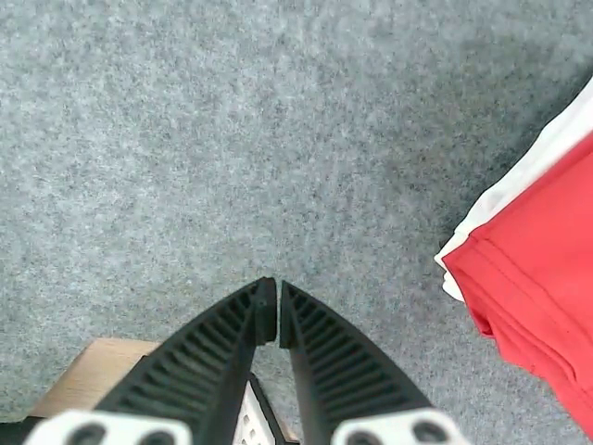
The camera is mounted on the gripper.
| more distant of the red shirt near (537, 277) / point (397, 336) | point (397, 336) |
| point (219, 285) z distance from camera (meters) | 0.243 |
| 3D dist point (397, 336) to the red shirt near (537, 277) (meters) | 0.096 |
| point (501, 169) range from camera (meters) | 0.239 |
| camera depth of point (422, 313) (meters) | 0.256 |
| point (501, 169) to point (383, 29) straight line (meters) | 0.102 |
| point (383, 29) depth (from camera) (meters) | 0.217 |
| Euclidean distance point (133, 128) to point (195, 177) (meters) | 0.040 |
